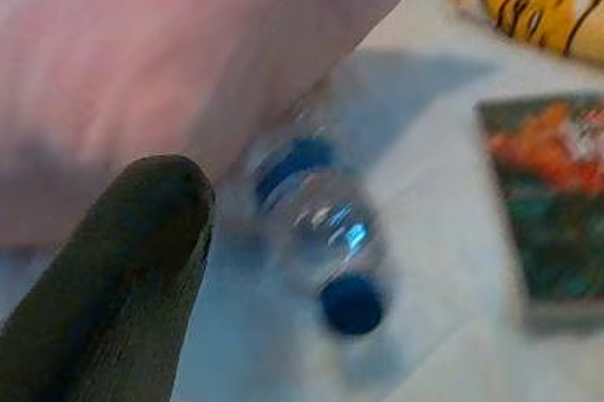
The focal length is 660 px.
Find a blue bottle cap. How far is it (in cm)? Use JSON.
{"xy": [307, 152], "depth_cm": 34.5}
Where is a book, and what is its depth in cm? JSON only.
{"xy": [575, 157], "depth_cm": 40.3}
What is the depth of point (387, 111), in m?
0.493
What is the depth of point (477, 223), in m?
0.367
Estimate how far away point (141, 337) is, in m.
0.074
